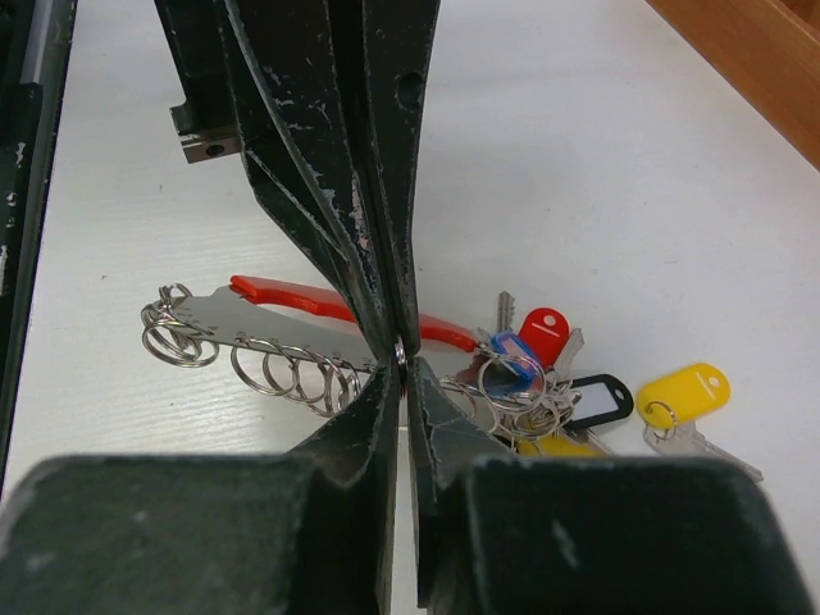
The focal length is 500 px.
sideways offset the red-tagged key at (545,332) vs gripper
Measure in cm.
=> Right by 6.7 cm.
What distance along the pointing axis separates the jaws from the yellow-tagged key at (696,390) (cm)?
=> Around 3.5 cm.
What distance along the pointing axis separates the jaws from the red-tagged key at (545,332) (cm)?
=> Around 6.1 cm.
